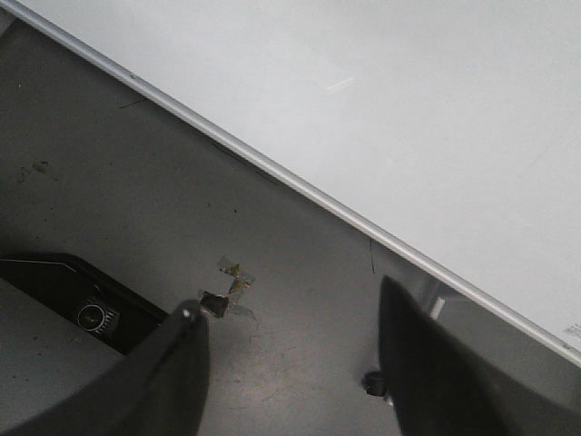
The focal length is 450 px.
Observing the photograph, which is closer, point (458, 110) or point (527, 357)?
point (458, 110)

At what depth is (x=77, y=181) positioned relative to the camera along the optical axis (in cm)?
107.0

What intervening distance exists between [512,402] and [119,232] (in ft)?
3.552

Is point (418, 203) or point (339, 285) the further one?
point (339, 285)

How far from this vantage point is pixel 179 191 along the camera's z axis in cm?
109.7

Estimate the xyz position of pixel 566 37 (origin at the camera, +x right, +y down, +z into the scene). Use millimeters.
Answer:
(176, -107, 284)

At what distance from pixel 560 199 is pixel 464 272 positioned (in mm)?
119

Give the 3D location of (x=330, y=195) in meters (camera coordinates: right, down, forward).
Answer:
(0.043, -0.012, 0.450)

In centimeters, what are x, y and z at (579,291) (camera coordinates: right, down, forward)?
(26.2, 7.5, 40.5)

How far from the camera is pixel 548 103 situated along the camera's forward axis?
1.029 ft

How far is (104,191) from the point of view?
3.523 ft

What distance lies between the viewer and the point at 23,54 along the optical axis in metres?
1.111

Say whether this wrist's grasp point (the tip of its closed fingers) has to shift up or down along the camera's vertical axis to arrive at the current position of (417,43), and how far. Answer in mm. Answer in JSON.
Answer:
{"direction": "up", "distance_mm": 150}

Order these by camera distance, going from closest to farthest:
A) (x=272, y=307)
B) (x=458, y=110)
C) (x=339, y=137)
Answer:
(x=458, y=110)
(x=339, y=137)
(x=272, y=307)

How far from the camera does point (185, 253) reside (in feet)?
3.501

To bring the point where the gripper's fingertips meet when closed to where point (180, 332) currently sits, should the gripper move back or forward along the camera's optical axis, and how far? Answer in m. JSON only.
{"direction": "back", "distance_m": 0.025}

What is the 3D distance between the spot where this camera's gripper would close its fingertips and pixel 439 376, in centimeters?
4.7

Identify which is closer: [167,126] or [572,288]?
[572,288]

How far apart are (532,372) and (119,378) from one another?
1.257 meters

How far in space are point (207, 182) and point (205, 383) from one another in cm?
102.3

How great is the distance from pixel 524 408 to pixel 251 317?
1.025 meters

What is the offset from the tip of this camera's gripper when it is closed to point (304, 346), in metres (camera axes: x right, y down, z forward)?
(0.036, 0.296, 0.944)

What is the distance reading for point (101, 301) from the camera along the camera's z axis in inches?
35.09

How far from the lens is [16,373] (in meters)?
0.627

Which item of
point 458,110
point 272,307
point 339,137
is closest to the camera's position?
point 458,110

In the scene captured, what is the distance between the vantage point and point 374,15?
32.2 centimetres

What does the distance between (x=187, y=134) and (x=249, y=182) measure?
196 millimetres
